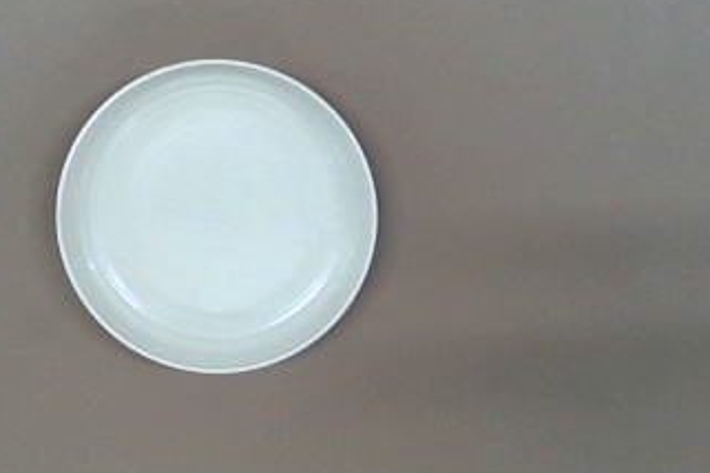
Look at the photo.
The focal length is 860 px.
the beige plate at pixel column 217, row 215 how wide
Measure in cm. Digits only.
20.0
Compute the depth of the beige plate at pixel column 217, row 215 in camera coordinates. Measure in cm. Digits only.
54.9
